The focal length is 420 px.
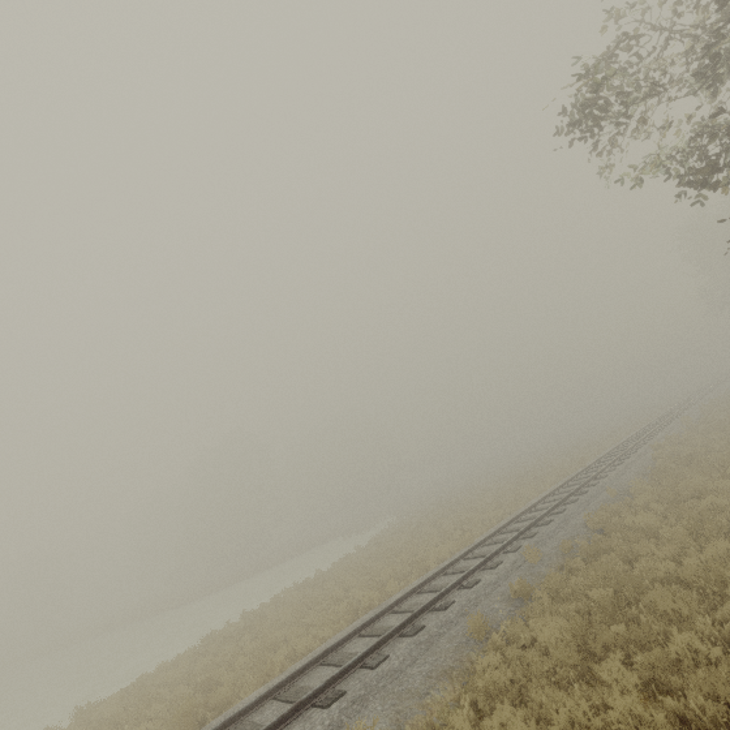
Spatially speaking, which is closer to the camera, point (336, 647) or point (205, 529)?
point (336, 647)

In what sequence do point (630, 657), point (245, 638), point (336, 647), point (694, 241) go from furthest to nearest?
1. point (694, 241)
2. point (245, 638)
3. point (336, 647)
4. point (630, 657)

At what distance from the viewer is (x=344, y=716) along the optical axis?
23.7 feet

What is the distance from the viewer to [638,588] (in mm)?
8887

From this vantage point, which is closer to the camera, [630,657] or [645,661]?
[645,661]

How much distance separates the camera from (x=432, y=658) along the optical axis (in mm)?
8225

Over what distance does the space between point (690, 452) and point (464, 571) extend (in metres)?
11.8

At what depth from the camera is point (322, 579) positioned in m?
23.1

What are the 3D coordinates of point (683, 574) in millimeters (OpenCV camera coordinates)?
(5888, 3897, 7750)

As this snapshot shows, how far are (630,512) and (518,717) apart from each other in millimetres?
10528

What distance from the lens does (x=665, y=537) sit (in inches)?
398

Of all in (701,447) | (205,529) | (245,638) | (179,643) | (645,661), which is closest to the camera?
(645,661)

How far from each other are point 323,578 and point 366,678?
16.2 meters

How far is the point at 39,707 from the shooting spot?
2328cm

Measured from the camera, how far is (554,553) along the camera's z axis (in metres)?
11.7

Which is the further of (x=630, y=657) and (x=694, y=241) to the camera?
(x=694, y=241)

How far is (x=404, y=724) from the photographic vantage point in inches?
262
